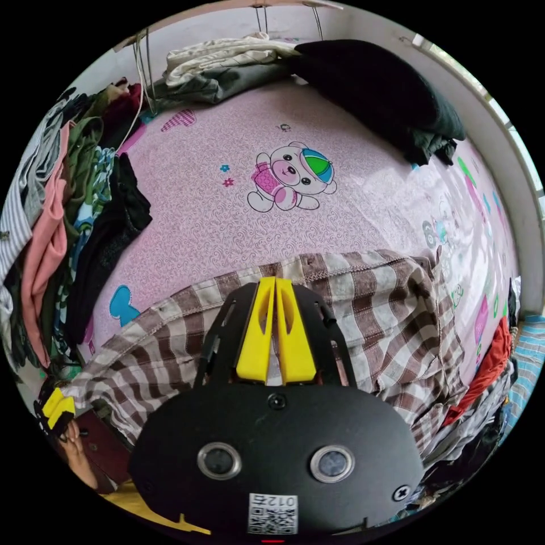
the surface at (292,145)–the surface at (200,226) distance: 6.9 inches
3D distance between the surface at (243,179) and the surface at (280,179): 1.9 inches
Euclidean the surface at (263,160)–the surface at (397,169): 8.8 inches
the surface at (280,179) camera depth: 7.0 inches
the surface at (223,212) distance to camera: 7.0 inches
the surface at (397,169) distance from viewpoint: 7.0 inches
